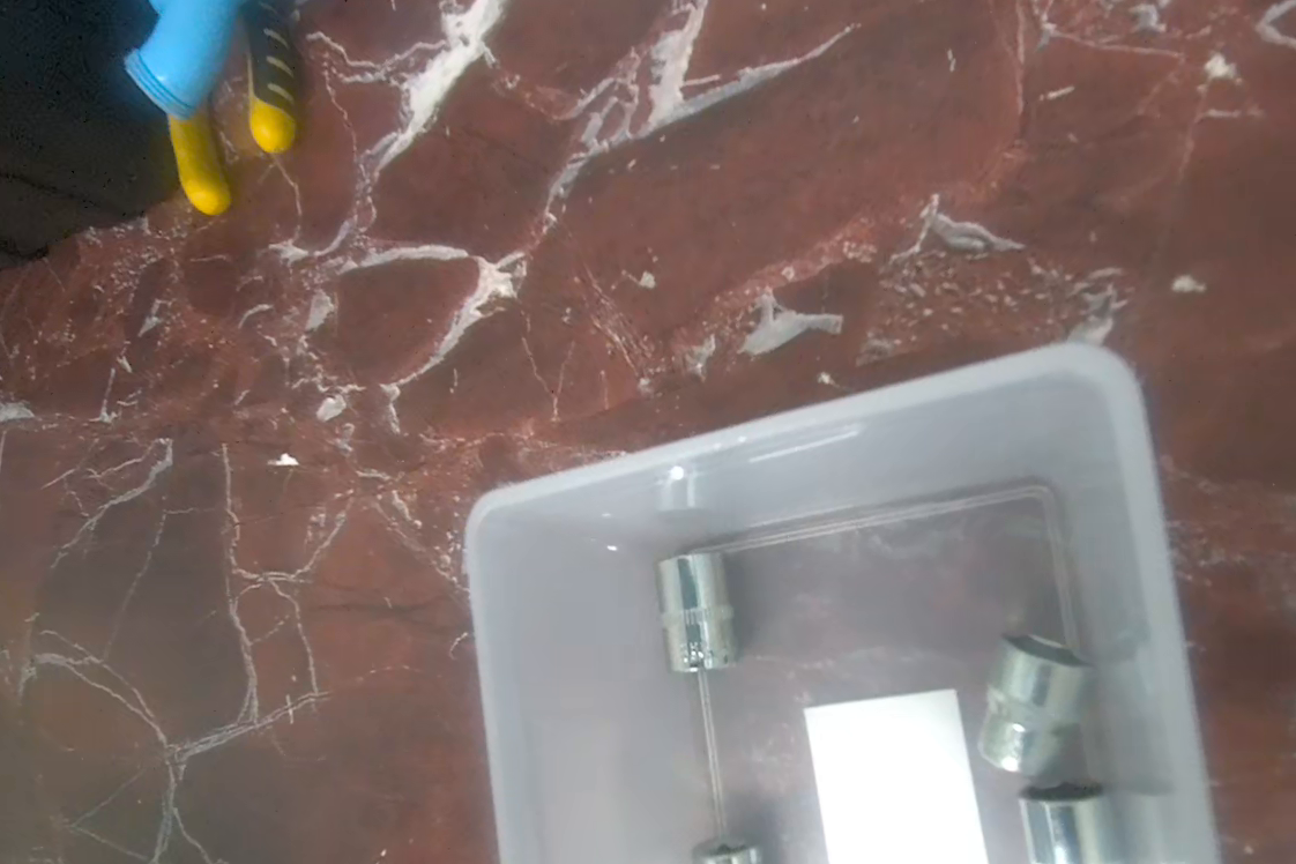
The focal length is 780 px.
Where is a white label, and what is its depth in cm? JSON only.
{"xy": [898, 799], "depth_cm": 17.9}
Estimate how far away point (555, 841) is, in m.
0.147
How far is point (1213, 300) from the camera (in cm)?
15.6
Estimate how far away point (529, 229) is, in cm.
22.7
